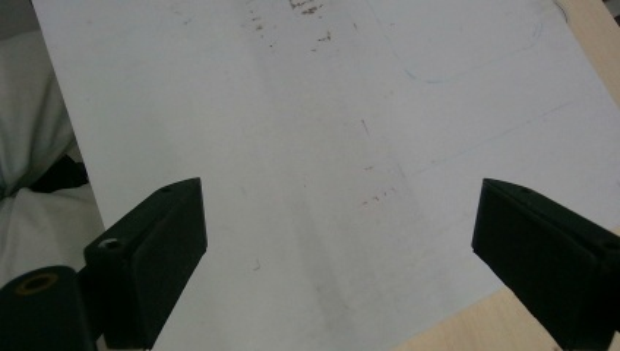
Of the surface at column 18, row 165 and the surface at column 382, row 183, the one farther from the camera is the surface at column 18, row 165.
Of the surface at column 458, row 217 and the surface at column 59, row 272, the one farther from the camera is the surface at column 458, row 217.
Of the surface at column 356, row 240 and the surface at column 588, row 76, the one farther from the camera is the surface at column 588, row 76.
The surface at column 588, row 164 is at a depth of 12.2 inches.
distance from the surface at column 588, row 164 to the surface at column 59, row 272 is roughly 16.1 inches
